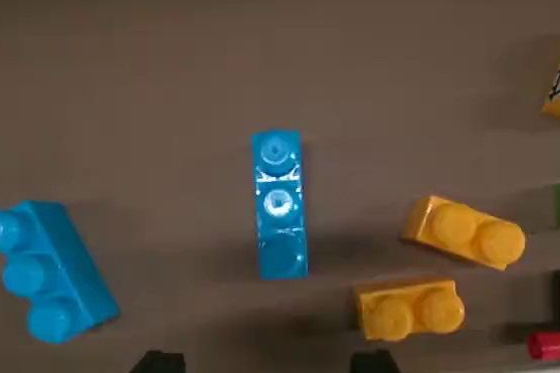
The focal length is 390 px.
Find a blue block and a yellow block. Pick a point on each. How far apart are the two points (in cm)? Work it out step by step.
Blue block: at (51, 269), depth ≈ 24.7 cm
Yellow block: at (444, 224), depth ≈ 23.3 cm
Difference in the image plane ≈ 24.8 cm
Depth difference = 24.7 − 23.3 = 1.4 cm
Total distance = √(difference in the image plane² + depth difference²) = √(24.8² + 1.4²) = 24.8 cm
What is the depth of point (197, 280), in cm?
29.2
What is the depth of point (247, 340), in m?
0.292
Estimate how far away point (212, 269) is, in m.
0.292
